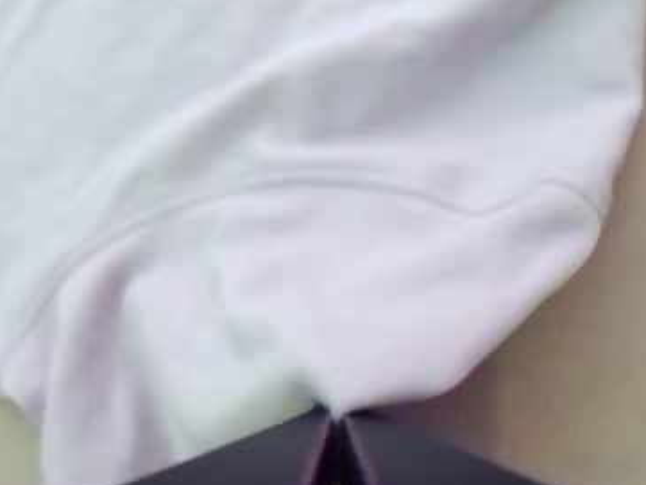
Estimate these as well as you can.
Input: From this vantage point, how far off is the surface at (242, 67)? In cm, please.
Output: 17.9
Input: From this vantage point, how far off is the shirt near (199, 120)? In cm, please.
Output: 18.2
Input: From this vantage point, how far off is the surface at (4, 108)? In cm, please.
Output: 21.0
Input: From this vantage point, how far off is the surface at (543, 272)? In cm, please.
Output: 14.5
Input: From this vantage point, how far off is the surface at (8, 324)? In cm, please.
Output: 21.6
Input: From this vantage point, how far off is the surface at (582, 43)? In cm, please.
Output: 14.9
